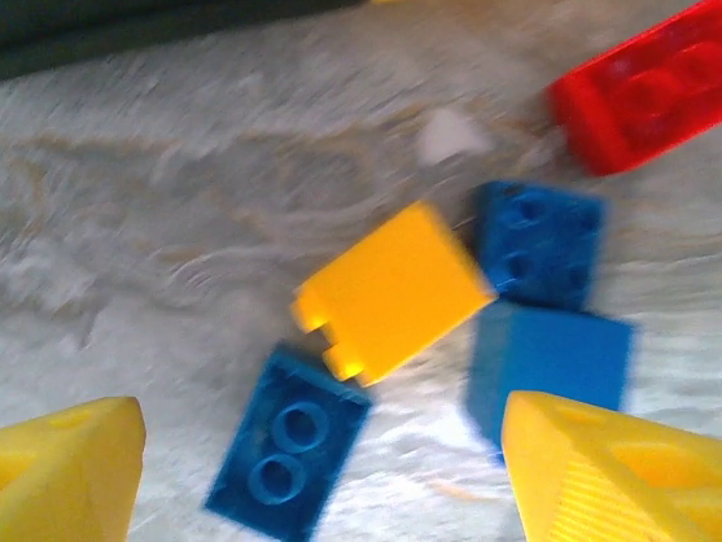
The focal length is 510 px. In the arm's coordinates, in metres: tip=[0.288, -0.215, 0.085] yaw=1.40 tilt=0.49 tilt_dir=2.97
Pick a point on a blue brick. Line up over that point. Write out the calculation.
Blue brick: pixel (305, 418)
Spot straight below the gripper: (320, 367)
Error right in the picture ≈ -0.005 m
Error up in the picture ≈ -0.015 m
Picture right, in the arm's axes = (cos(yaw), sin(yaw)) = (cos(1.40), sin(1.40)) = (0.170, 0.985)
Picture up, in the arm's axes = (-sin(yaw), cos(yaw)) = (-0.985, 0.170)
Move = error right * picture right + error up * picture up = -0.005 * (0.170, 0.985) + (-0.015) * (-0.985, 0.170) = (0.014, -0.007) m
Target = tip + move = (0.288, -0.215) + (0.014, -0.007) = (0.302, -0.222) m
Distance to move = sqrt(0.014^2 + (-0.007)^2) = 0.016 m
Lined up before moving (within 0.02 m)? 0.016 < 0.02, so yes
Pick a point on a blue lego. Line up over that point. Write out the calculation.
Blue lego: pixel (538, 234)
Spot straight below the gripper: (320, 367)
Error right in the picture ≈ 0.060 m
Error up in the picture ≈ 0.036 m
Picture right, in the arm's axes = (cos(yaw), sin(yaw)) = (cos(1.40), sin(1.40)) = (0.170, 0.985)
Picture up, in the arm's axes = (-sin(yaw), cos(yaw)) = (-0.985, 0.170)
Move = error right * picture right + error up * picture up = 0.060 * (0.170, 0.985) + 0.036 * (-0.985, 0.170) = (-0.025, 0.065) m
Target = tip + move = (0.288, -0.215) + (-0.025, 0.065) = (0.263, -0.150) m
Distance to move = sqrt((-0.025)^2 + 0.065^2) = 0.070 m
Lined up before moving (within 0.02 m)? 0.070 >= 0.02, so no
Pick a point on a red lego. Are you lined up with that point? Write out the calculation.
Red lego: pixel (648, 95)
Spot straight below the gripper: (320, 367)
Error right in the picture ≈ 0.090 m
Error up in the picture ≈ 0.074 m
Picture right, in the arm's axes = (cos(yaw), sin(yaw)) = (cos(1.40), sin(1.40)) = (0.170, 0.985)
Picture up, in the arm's axes = (-sin(yaw), cos(yaw)) = (-0.985, 0.170)
Move = error right * picture right + error up * picture up = 0.090 * (0.170, 0.985) + 0.074 * (-0.985, 0.170) = (-0.058, 0.101) m
Target = tip + move = (0.288, -0.215) + (-0.058, 0.101) = (0.230, -0.114) m
Distance to move = sqrt((-0.058)^2 + 0.101^2) = 0.116 m
Lined up (within 0.02 m)? 0.116 >= 0.02, so no
